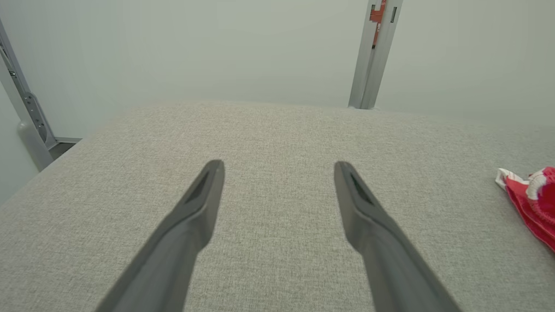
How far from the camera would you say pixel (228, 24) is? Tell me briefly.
Somewhere near 65.5 centimetres.

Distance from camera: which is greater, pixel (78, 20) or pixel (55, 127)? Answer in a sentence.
It would be pixel (55, 127).

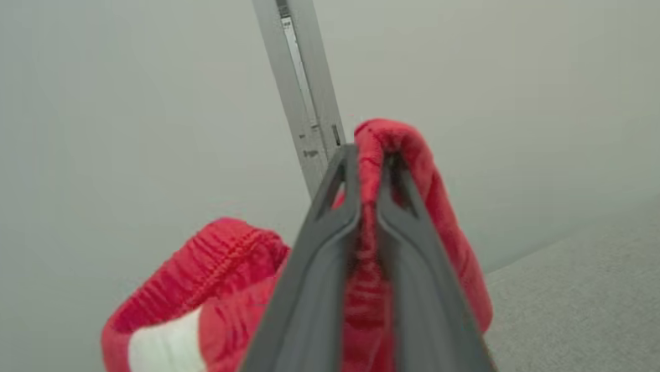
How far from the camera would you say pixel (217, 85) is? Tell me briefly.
Somewhere near 56.1 centimetres.

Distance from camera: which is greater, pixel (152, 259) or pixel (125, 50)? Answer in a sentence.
It would be pixel (152, 259).

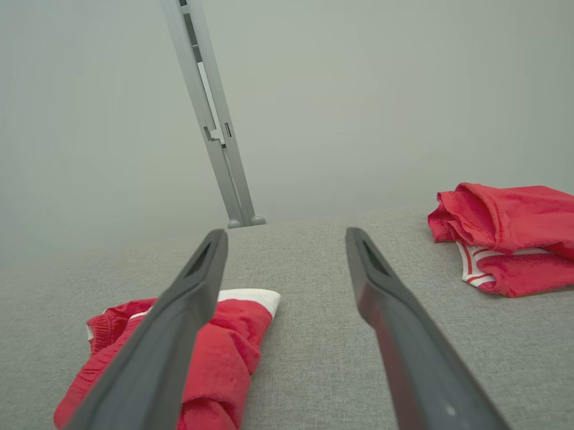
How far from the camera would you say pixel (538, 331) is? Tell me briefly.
Somewhere near 23.3 centimetres.

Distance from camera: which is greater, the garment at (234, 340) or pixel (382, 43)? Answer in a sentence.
It would be pixel (382, 43).

